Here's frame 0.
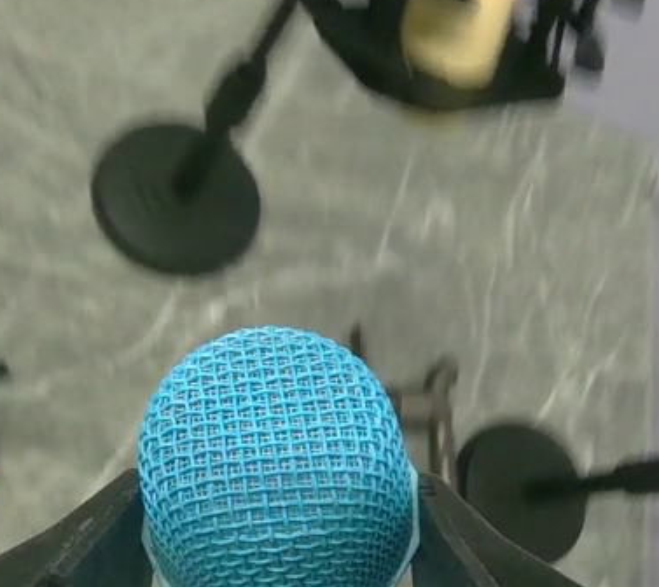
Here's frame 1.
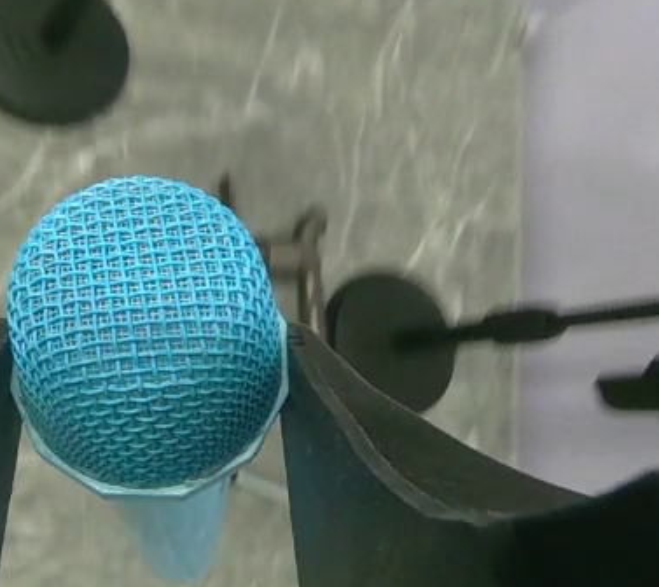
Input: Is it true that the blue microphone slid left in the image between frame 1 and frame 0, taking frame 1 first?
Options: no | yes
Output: no
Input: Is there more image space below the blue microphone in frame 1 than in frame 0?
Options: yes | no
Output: yes
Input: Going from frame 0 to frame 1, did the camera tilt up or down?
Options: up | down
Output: down
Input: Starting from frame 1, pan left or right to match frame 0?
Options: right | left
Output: left
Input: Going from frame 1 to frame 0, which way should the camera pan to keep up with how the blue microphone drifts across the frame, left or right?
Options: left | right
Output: right
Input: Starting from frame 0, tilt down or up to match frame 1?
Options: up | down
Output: down
